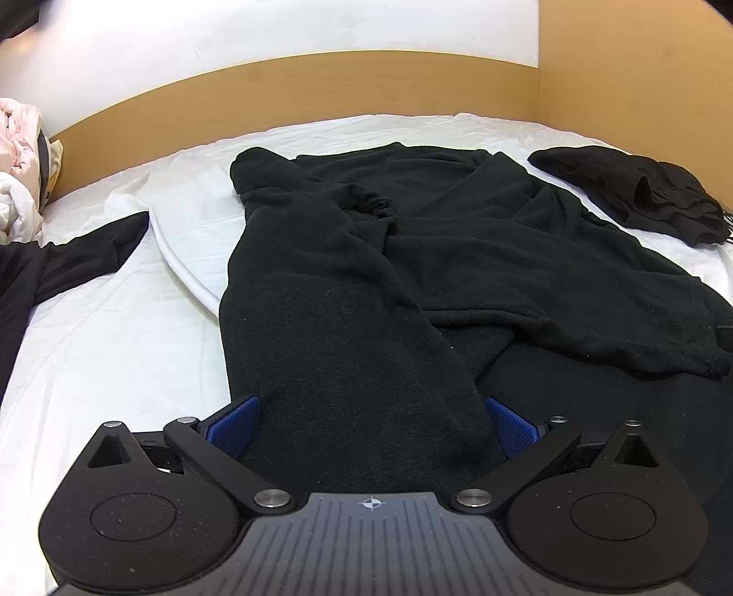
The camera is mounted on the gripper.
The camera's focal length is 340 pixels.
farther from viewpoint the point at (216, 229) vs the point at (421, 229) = point at (216, 229)
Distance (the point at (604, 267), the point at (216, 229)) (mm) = 355
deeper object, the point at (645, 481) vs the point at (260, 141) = point at (260, 141)
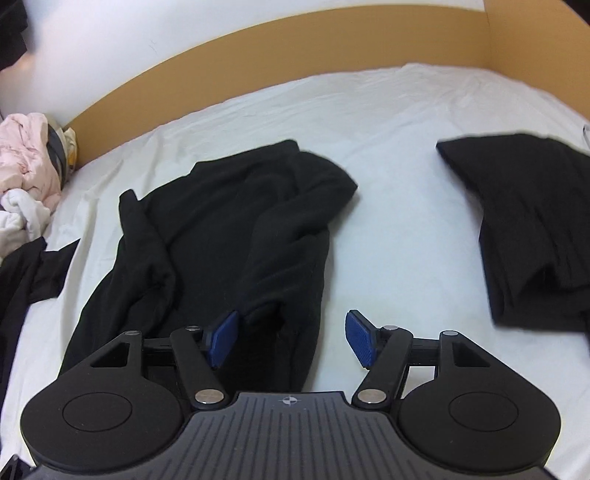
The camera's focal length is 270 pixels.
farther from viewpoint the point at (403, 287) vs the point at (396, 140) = point at (396, 140)
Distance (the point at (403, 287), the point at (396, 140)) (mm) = 257
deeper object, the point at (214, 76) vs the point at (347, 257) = point at (214, 76)
